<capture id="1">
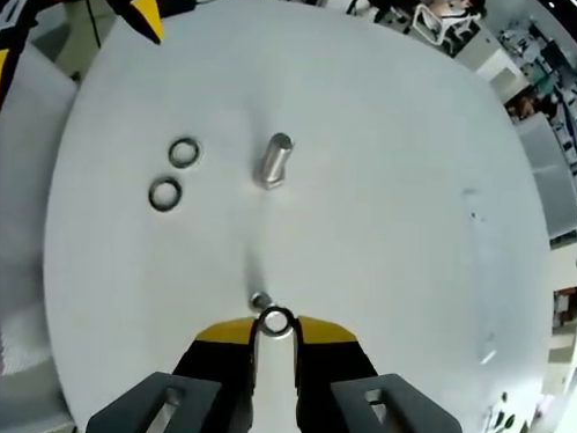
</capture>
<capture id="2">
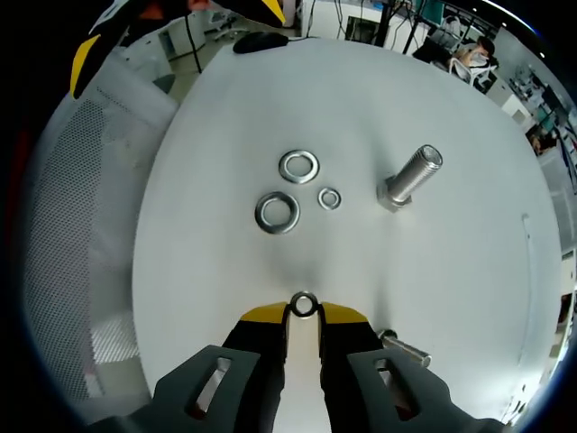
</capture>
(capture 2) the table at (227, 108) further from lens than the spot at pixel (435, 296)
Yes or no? yes
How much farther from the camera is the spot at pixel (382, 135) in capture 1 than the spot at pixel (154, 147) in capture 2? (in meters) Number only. 0.121
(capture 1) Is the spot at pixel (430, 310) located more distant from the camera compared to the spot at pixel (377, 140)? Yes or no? no
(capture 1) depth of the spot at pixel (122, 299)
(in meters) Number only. 0.176
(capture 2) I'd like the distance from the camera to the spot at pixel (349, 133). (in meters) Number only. 0.179
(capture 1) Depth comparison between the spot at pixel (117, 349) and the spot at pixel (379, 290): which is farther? spot at pixel (379, 290)
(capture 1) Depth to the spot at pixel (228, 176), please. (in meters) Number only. 0.234
